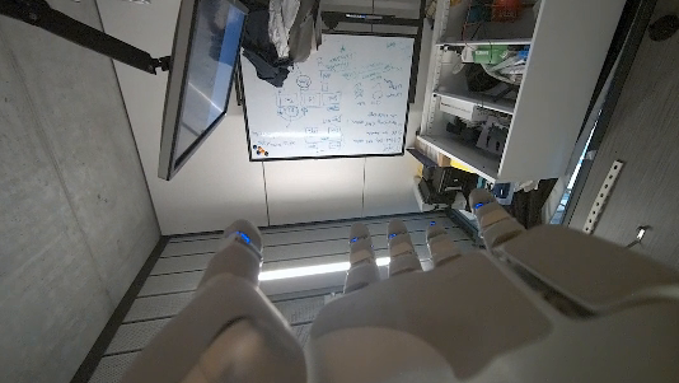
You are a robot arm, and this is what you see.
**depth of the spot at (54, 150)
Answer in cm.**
139 cm

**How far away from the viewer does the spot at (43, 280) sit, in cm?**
126 cm

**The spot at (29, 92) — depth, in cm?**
129 cm

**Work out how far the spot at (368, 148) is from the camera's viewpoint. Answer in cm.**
222 cm

